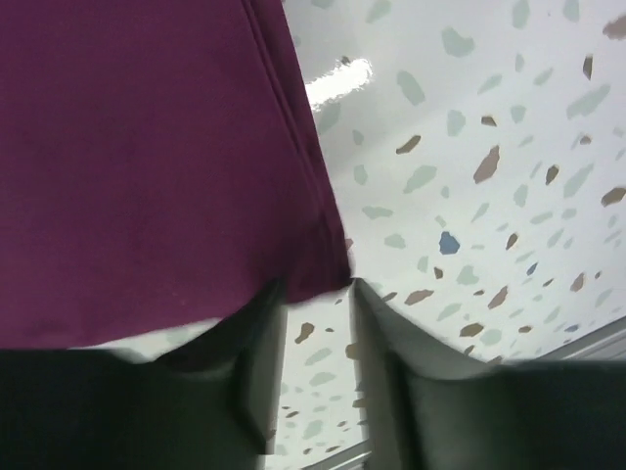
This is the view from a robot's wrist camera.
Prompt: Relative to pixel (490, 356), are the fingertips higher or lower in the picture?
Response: higher

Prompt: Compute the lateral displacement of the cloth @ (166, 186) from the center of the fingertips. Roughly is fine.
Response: left by 0.07 m

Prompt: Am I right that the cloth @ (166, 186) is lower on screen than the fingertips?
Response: no

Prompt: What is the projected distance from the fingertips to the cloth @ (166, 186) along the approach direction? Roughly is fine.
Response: 0.04 m

